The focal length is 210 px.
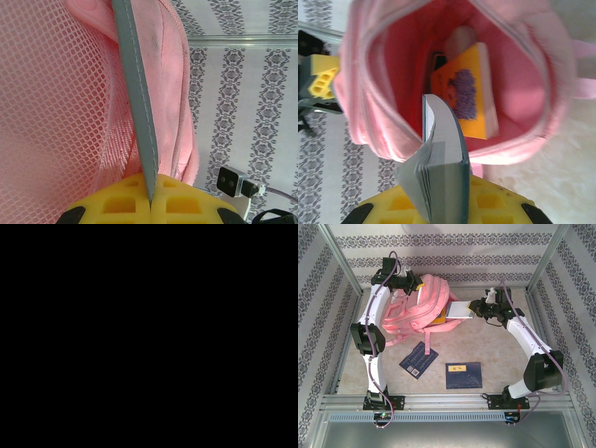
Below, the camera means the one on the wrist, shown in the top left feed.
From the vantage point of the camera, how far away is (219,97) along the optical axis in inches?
30.44

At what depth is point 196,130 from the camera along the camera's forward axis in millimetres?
816

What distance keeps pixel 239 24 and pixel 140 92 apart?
663mm

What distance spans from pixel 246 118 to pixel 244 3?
383 millimetres

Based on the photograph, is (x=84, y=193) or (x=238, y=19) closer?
(x=84, y=193)

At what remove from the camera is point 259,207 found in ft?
2.352

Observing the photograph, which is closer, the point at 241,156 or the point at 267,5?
the point at 267,5

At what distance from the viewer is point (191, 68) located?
82.0 centimetres

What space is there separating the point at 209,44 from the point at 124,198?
2.584 feet

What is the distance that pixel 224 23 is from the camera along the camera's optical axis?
2.072 feet

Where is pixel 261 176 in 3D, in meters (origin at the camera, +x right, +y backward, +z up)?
(0.379, -0.711, -0.217)

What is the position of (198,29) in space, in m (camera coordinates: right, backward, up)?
(0.169, -0.715, 0.281)

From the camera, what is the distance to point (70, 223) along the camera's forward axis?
57 mm

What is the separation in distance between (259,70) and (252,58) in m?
0.046

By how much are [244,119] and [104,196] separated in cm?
74.8

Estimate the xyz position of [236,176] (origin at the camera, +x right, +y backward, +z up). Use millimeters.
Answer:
(144, -345, -106)

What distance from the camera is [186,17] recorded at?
62.4 centimetres

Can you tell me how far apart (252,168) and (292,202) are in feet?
0.488

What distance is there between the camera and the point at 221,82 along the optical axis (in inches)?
30.23

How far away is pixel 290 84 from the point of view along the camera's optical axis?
26.15 inches

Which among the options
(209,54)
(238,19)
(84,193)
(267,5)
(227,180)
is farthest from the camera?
(209,54)

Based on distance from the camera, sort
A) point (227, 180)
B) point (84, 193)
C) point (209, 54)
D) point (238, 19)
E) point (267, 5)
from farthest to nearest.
point (209, 54) > point (238, 19) > point (267, 5) > point (227, 180) > point (84, 193)

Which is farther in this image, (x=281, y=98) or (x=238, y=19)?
(x=281, y=98)
